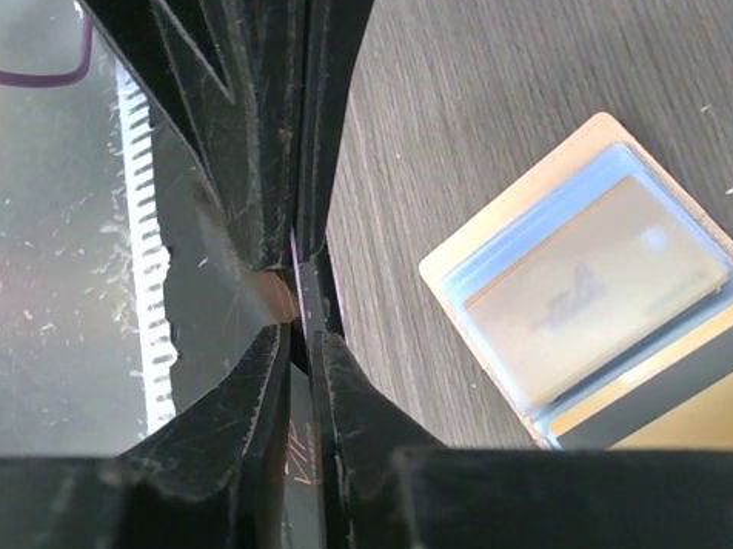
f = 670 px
Estimate depth: the surface at (x=116, y=34). Measure in cm.
Answer: roughly 13.6 cm
Depth check: is the surface at (x=259, y=105) in front of the surface at (x=630, y=109) from the camera's point of view? (Y/N)
Answer: Y
Can you tell how far the surface at (x=413, y=306) is from the camera? Measure in cm.
Answer: roughly 31.3 cm
Is the surface at (x=422, y=134) farther from the camera than the surface at (x=242, y=243)? (Y/N)
Answer: Y
Checking: how far is the surface at (x=630, y=109) from the surface at (x=413, y=306)? Measure in cm.
Answer: roughly 12.4 cm
How far is the surface at (x=596, y=185) from me, looking through this camera? Measure in cm.
Answer: roughly 27.2 cm
Distance from the surface at (x=596, y=185) to the surface at (x=242, y=243)? Measure in cm.
Answer: roughly 18.1 cm
